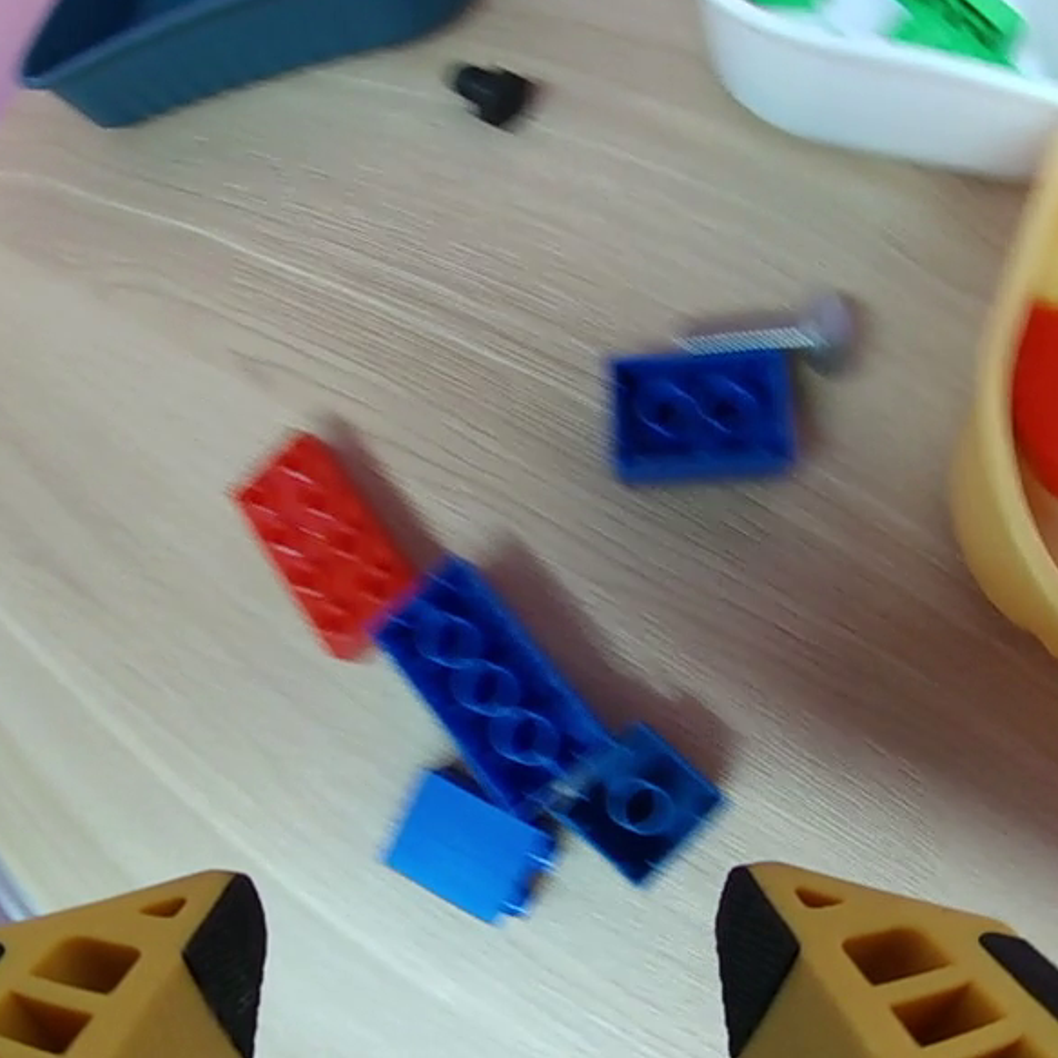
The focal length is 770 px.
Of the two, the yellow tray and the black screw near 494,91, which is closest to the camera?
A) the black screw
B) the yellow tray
B
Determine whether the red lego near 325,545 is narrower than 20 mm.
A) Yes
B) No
B
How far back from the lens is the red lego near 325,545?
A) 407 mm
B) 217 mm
B
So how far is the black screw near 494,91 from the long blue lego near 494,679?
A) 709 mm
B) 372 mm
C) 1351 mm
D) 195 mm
D
